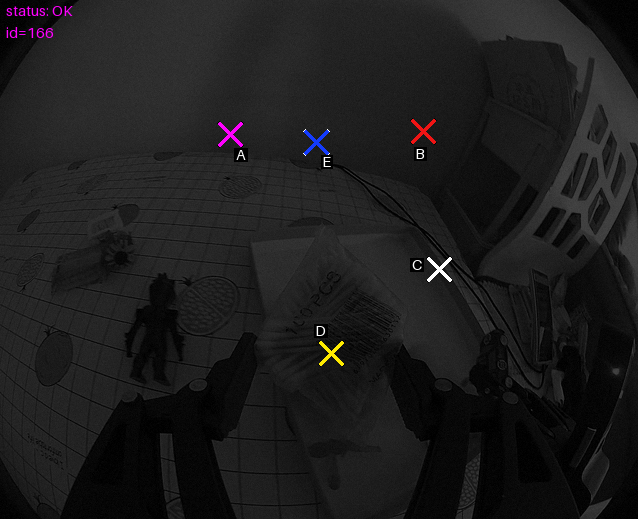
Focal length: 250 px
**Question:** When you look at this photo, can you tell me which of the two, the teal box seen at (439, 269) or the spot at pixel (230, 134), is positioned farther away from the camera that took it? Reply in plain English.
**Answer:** As for the teal box seen at (439, 269) and the spot at pixel (230, 134), the farther away is the spot at pixel (230, 134).

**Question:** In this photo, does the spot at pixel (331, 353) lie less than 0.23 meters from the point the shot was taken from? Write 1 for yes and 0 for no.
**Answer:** 1

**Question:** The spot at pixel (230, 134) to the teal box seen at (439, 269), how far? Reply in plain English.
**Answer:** The direct distance between the spot at pixel (230, 134) and the teal box seen at (439, 269) works out to 0.475 meters.

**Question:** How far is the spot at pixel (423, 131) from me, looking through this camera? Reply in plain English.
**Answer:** The image puts the spot at pixel (423, 131) at a depth of 0.442 meters.

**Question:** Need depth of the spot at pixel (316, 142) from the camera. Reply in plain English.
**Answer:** Measured from the camera, the spot at pixel (316, 142) is 0.472 meters away.

